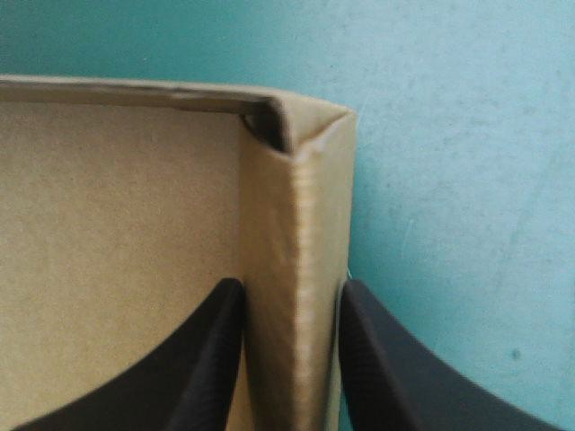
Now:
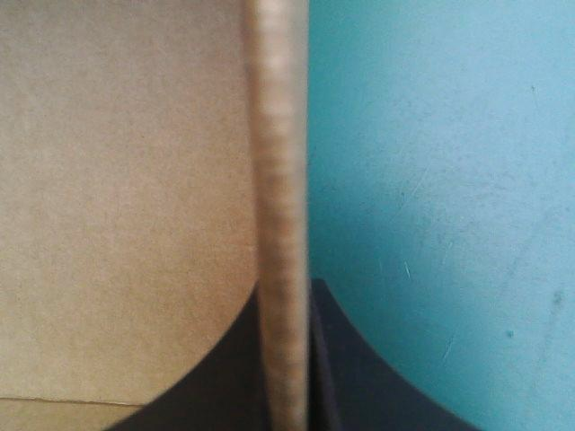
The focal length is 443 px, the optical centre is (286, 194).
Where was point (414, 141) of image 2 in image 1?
[337, 63]
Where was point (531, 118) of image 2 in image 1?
[513, 5]
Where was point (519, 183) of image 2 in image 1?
[506, 113]
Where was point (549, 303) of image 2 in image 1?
[570, 298]
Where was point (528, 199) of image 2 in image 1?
[522, 137]
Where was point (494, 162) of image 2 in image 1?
[464, 84]
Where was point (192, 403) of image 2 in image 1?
on the gripper
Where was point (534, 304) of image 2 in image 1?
[547, 303]
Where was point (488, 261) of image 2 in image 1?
[470, 243]
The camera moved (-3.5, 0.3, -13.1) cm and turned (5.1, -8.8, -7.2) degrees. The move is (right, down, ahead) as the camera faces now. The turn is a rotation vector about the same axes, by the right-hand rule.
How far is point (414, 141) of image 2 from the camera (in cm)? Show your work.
In image 1: (337, 63)
Lens distortion: small
Corrected for the turn = (337, 63) rotated by (-5.1, 8.8, 7.2) degrees = (420, 113)
Shift in y = 113 - 141 = -28 px
Pixels from centre = 113 - 194 = -81 px
Depth = (focal length * move down - pixels from centre * move ahead) / shift = (443 * 0.3 - (-81) * (-13.1)) / (-28) = (132.9 - 1061.1) / (-28) = -928.2 / (-28) = 33.1 cm
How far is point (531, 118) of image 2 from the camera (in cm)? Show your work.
In image 1: (513, 5)
Lens distortion: small
Corrected for the turn = (513, 5) rotated by (-5.1, 8.8, 7.2) degrees = (619, 70)
Shift in x = 619 - 531 = 88 px
Pixels from centre = 619 - 286 = 333 px
Depth = (focal length * move right - pixels from centre * move ahead) / shift = (443 * (-3.5) - 333 * (-13.1)) / 88 = (-1550.5 - (-4362.3)) / 88 = 2811.8 / 88 = 32.0 cm
